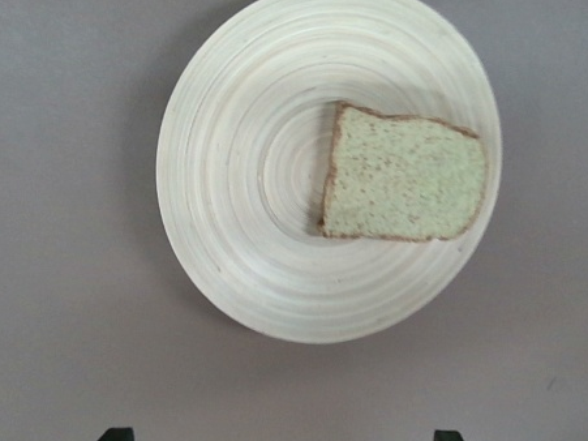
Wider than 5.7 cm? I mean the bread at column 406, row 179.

yes

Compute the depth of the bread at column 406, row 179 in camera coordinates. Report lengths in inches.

17.7 in

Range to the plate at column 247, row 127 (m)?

0.417 m

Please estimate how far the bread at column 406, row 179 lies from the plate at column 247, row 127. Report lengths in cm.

14.6 cm

